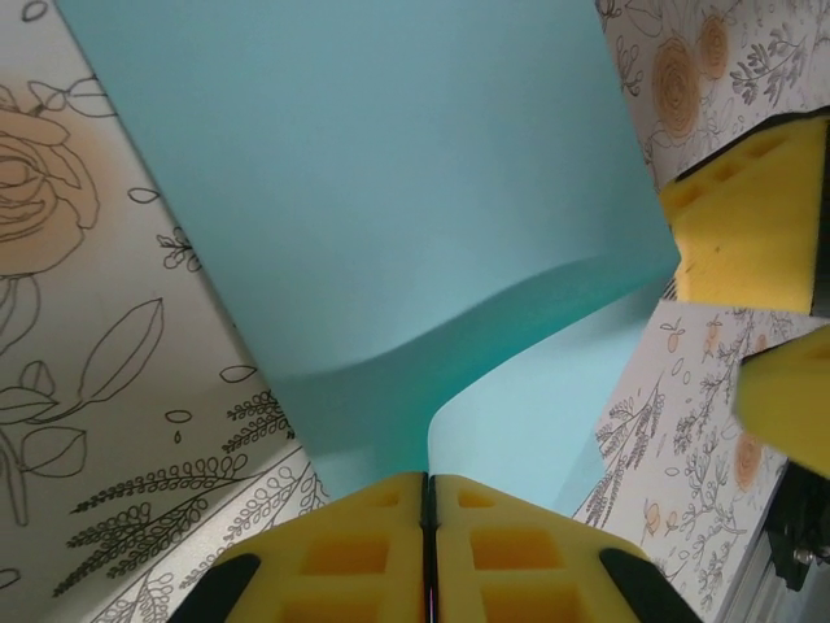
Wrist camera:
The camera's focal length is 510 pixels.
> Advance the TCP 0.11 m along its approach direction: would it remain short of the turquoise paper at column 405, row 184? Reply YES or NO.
NO
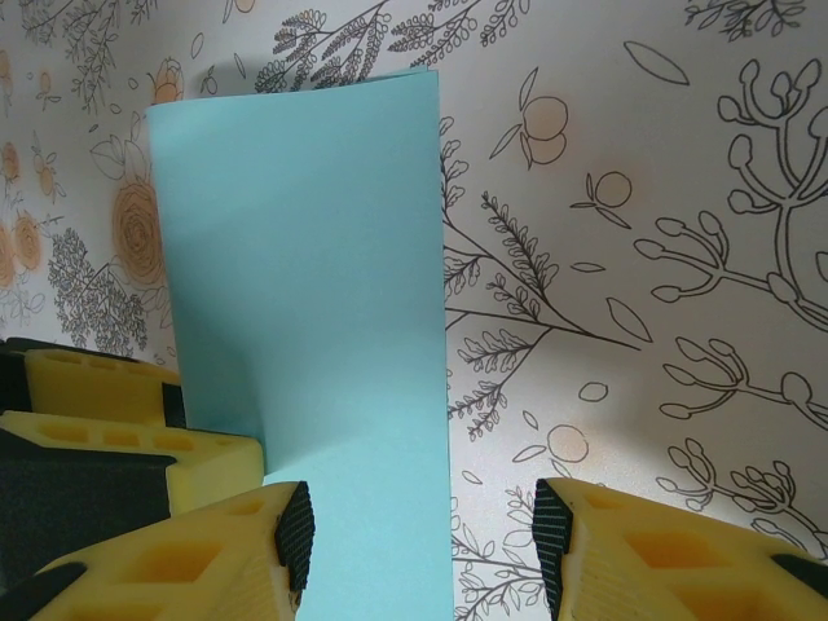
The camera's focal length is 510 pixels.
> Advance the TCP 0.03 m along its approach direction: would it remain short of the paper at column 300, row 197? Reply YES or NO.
YES
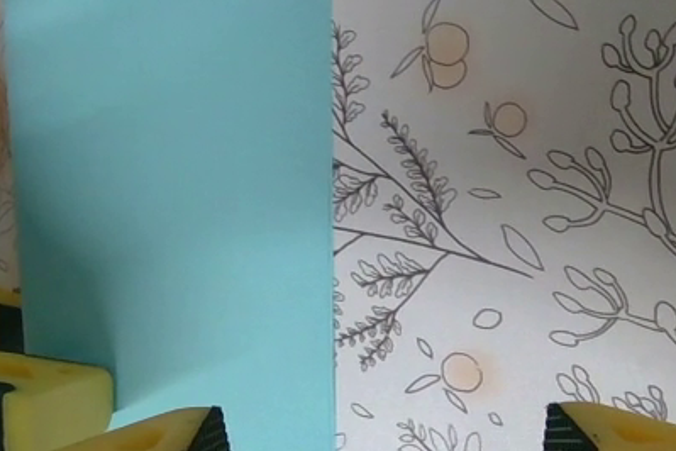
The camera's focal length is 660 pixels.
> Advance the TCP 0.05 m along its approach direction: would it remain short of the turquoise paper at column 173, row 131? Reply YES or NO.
YES
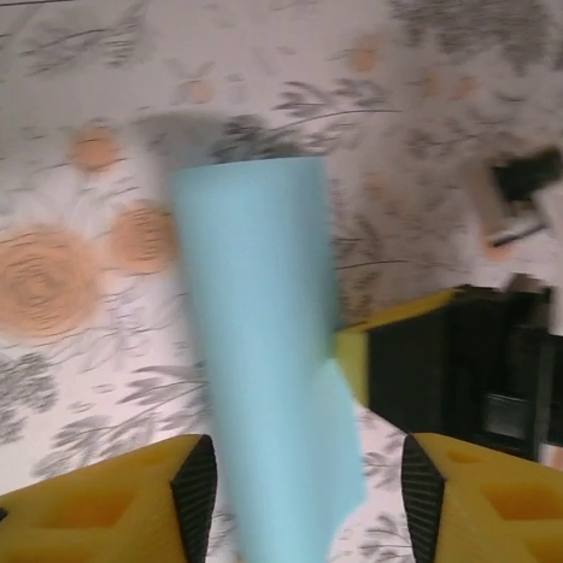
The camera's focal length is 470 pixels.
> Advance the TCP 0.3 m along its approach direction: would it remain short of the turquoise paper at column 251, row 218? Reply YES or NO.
NO
